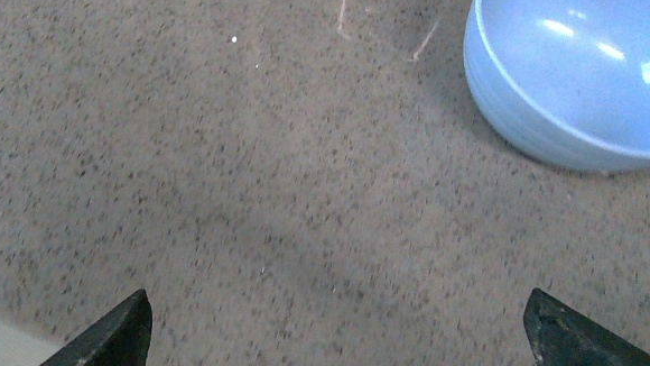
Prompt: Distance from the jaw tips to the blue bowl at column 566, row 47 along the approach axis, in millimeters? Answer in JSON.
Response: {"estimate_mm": 210}

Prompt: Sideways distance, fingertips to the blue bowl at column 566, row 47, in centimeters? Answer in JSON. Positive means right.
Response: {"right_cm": 16.2}

